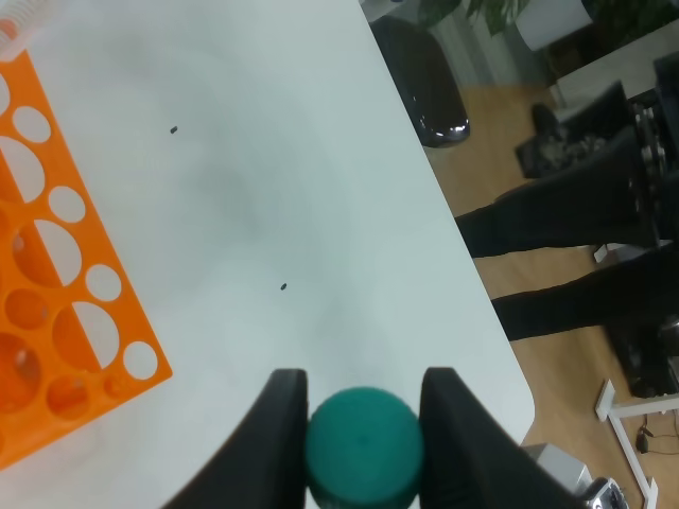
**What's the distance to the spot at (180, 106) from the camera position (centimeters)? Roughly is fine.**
42

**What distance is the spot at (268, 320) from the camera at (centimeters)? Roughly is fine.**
41

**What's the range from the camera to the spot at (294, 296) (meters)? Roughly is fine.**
0.44

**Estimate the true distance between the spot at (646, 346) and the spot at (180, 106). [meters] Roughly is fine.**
3.60

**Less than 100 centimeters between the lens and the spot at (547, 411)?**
No

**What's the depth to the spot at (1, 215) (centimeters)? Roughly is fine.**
25

